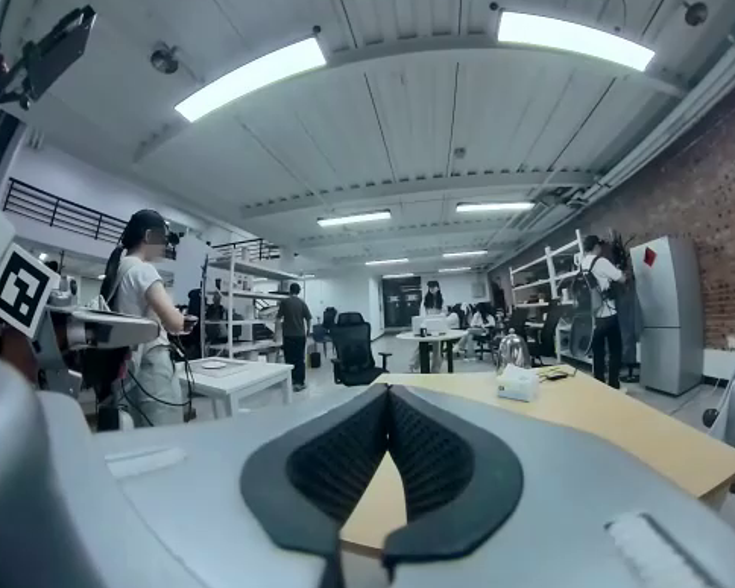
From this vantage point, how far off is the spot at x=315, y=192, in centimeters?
300.8 centimeters

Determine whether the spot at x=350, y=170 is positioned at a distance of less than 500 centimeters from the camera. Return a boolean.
True

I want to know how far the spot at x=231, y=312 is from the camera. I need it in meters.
2.792 meters

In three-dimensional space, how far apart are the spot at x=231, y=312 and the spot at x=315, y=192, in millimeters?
1962 millimeters

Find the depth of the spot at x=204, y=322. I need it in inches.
114.5 inches

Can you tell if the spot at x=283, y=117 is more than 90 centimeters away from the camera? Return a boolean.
True

